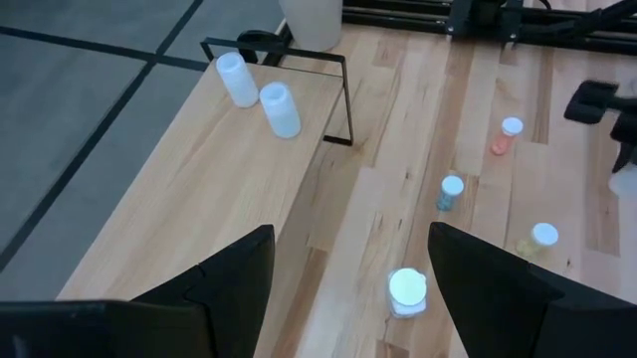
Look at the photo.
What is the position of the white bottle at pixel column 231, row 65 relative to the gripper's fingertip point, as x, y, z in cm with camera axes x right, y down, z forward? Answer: (-11.1, -15.1, 25.1)
